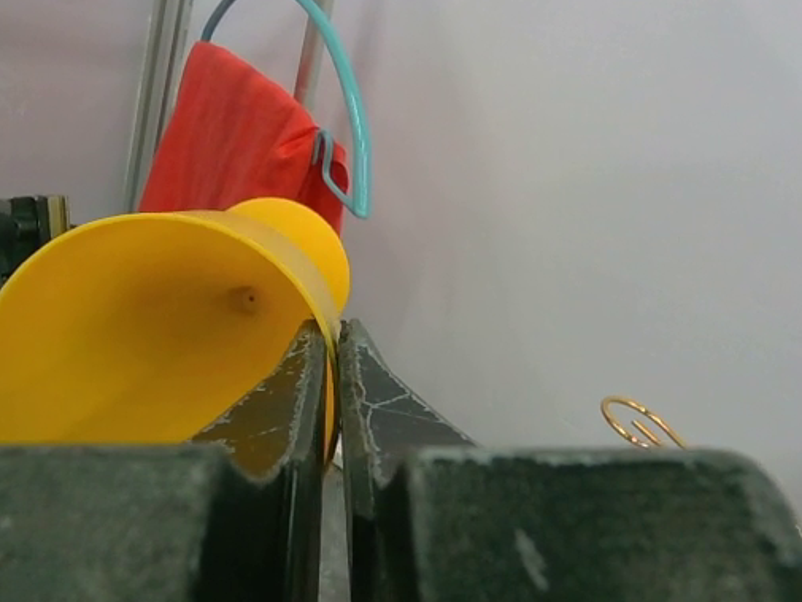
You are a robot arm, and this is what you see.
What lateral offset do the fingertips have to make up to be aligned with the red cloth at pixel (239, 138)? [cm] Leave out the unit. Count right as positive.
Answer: -7.9
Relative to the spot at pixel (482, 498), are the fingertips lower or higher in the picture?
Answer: higher
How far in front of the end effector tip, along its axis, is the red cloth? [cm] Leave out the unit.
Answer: 32.0
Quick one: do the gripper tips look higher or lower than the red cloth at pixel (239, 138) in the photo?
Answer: lower
